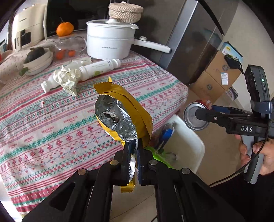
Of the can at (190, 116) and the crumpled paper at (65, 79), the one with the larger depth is the crumpled paper.
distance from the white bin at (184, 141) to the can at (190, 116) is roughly 0.30 m
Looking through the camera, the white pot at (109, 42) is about 0.33 m away.
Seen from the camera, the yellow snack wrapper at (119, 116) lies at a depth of 0.12 m.
